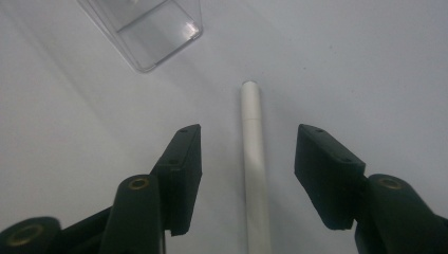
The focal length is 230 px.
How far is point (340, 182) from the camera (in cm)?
7.0
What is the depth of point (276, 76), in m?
0.169
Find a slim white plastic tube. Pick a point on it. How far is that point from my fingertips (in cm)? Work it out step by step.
Where the fingertips would meet: pixel (242, 140), depth ≈ 11.2 cm
Slim white plastic tube: pixel (254, 175), depth ≈ 14.0 cm
Forward = object depth - fingertip depth = 14.0 - 11.2 = 2.8 cm
Right of the fingertips ≈ 1.0 cm
Down from the fingertips ≈ 2.3 cm
Distance = √(forward² + right² + down²) = √(2.8² + 1.0² + 2.3²) = 3.8 cm
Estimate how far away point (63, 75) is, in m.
0.164
